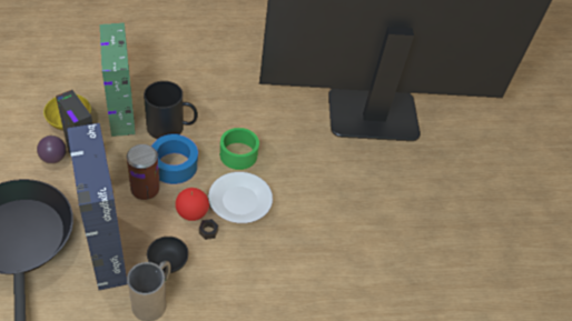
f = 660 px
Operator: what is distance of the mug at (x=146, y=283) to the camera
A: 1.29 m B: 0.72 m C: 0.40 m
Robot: A: 1.29 m
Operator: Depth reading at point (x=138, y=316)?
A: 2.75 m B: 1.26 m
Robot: B: 1.26 m
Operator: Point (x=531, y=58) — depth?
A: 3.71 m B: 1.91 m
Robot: B: 1.91 m
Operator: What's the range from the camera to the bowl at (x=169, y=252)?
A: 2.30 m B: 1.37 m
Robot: B: 1.37 m
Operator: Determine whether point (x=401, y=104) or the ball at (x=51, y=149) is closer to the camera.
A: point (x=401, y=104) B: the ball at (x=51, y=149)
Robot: B: the ball at (x=51, y=149)
